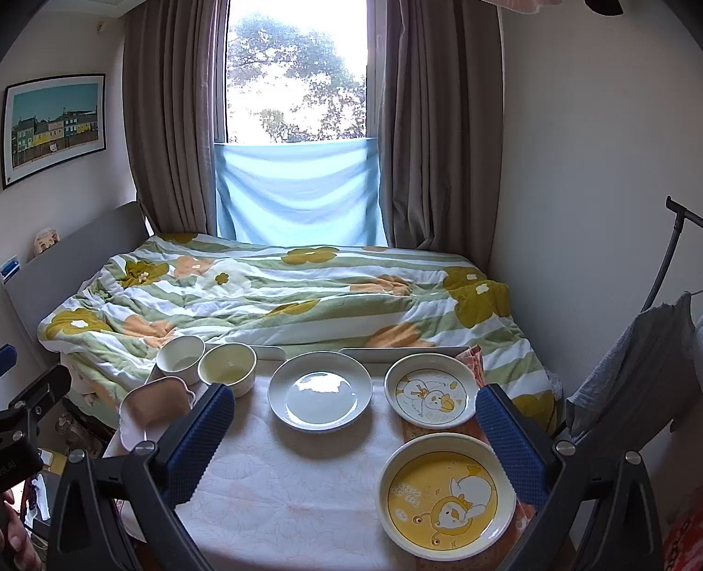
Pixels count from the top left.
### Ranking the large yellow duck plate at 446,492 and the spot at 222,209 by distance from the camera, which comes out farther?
the spot at 222,209

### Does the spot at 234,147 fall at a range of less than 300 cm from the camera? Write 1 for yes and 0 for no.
1

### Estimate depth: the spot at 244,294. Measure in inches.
43.3 in

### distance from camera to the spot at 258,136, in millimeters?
1460 mm

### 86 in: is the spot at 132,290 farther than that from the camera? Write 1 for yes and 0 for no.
0

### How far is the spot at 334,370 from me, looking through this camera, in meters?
0.521 m

